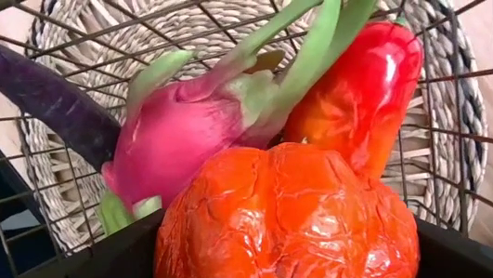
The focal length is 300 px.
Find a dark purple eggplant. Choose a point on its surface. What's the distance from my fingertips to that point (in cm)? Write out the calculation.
Where the fingertips would meet: pixel (278, 218), depth ≈ 10.9 cm
Dark purple eggplant: pixel (30, 88), depth ≈ 14.6 cm
Ahead = object depth - fingertip depth = 14.6 - 10.9 = 3.7 cm
Right of the fingertips ≈ -11.8 cm
Down from the fingertips ≈ -5.7 cm
Straight-line distance = √(ahead² + right² + down²) = √(3.7² + (-11.8)² + (-5.7)²) = 13.6 cm
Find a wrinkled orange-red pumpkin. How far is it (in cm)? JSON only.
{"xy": [285, 243], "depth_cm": 6.8}
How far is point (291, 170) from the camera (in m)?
0.079
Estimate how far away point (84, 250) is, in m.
0.071
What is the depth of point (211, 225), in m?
0.072
